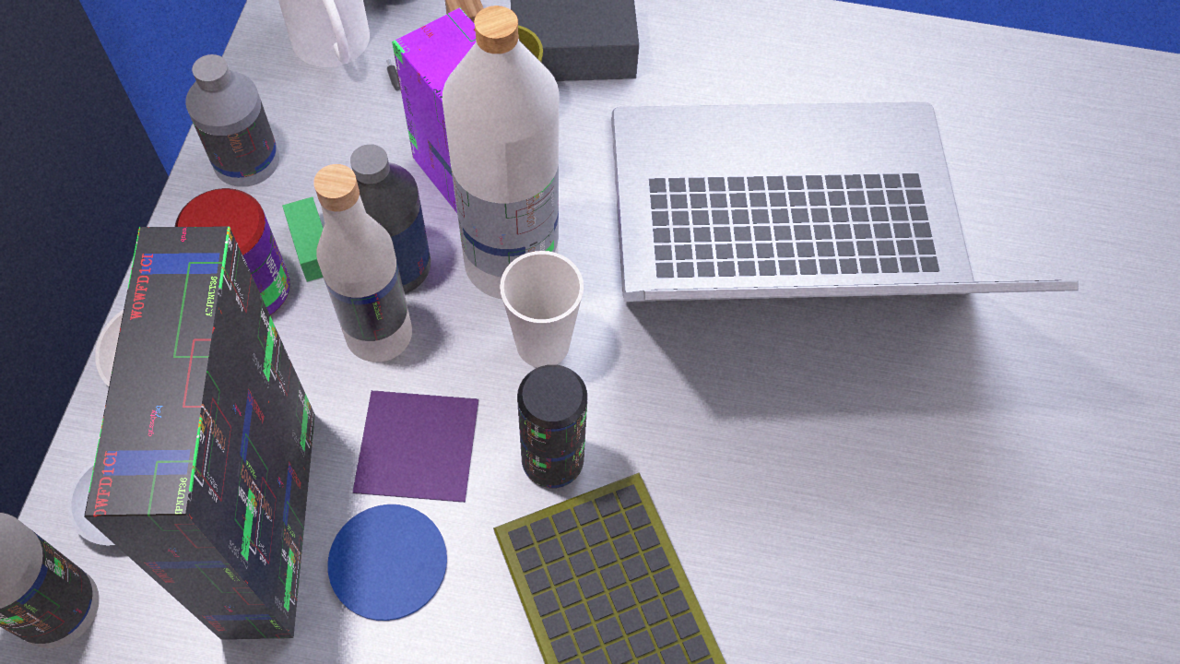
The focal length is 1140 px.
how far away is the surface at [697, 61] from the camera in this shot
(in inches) 46.5 inches
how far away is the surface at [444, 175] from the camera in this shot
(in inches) 41.3 inches
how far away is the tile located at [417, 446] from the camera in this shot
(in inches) 38.1 inches
